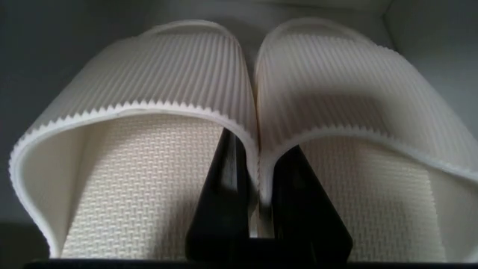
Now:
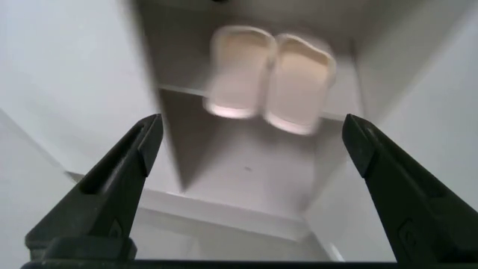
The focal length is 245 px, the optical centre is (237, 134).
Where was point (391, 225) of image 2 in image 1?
on the gripper
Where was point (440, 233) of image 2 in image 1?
on the gripper
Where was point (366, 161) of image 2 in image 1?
on the gripper
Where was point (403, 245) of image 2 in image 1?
on the gripper
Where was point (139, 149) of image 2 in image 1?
on the gripper
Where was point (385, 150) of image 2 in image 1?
on the gripper
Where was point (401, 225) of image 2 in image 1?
on the gripper
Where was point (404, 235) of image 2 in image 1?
on the gripper
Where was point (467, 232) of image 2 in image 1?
on the gripper
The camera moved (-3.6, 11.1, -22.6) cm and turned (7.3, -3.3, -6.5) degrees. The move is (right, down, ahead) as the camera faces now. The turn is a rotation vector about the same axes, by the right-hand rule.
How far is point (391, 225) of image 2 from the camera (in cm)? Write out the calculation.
Same point in image 1: it moves with the camera, so can't triangulate
Depth by eye ~ 8.8 cm
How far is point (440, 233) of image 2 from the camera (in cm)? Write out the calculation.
Same point in image 1: it moves with the camera, so can't triangulate
Depth by eye ~ 6.6 cm
